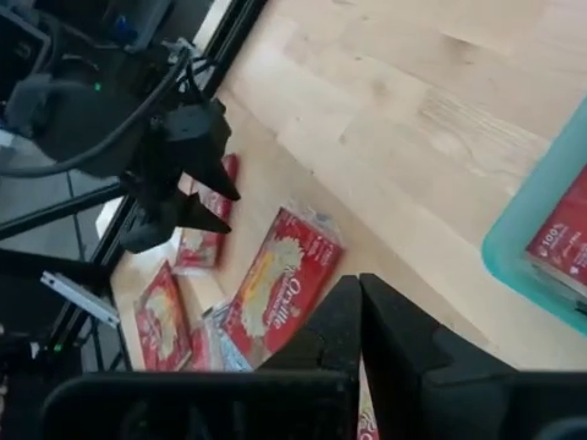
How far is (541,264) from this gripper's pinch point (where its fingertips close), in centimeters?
18.1

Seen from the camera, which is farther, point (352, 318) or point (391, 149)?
point (391, 149)

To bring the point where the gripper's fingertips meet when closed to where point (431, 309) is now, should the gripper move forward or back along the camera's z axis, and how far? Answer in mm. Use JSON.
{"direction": "forward", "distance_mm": 200}

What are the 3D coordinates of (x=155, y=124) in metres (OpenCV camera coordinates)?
(-0.119, -0.083, 0.350)

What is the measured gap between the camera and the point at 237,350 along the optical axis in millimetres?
438

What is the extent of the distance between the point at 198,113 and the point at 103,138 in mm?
100

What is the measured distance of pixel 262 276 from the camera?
0.436m

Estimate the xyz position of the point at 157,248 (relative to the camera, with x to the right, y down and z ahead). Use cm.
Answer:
(-22.2, 4.7, 66.0)

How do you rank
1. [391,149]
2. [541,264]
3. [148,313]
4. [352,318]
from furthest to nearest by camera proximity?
1. [148,313]
2. [391,149]
3. [541,264]
4. [352,318]

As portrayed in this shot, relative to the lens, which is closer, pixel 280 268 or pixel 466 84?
pixel 466 84

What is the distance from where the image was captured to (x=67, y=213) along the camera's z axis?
0.655 meters

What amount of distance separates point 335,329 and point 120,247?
0.746 m

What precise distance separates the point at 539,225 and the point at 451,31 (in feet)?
0.720

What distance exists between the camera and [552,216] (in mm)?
233

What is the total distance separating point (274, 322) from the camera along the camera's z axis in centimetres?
40.6

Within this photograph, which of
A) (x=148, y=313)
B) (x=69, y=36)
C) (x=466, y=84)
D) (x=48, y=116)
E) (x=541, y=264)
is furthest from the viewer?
(x=148, y=313)

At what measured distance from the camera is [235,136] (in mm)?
578

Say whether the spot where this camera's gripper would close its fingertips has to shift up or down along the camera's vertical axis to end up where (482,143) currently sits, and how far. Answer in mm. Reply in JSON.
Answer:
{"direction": "up", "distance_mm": 82}

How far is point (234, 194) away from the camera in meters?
0.464

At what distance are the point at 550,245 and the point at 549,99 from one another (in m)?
0.123

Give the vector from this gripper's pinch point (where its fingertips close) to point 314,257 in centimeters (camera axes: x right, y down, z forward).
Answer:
(0.5, 1.8, 28.3)

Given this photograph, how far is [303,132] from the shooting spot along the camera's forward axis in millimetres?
474

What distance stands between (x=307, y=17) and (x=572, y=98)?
36.3 cm

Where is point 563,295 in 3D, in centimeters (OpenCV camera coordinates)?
(15.8, 4.4, 22.0)

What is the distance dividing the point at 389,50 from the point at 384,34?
25mm

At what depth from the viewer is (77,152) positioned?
0.902 feet
